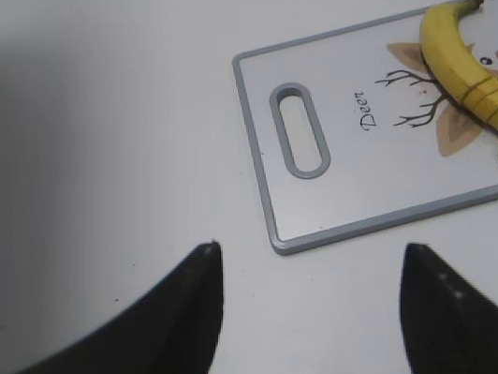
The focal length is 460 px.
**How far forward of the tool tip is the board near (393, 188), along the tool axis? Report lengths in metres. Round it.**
0.24 metres

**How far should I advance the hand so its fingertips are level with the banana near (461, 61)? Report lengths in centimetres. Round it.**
30 centimetres

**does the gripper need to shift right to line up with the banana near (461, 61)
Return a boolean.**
true

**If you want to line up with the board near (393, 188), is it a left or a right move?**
right

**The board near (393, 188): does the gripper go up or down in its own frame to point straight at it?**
down

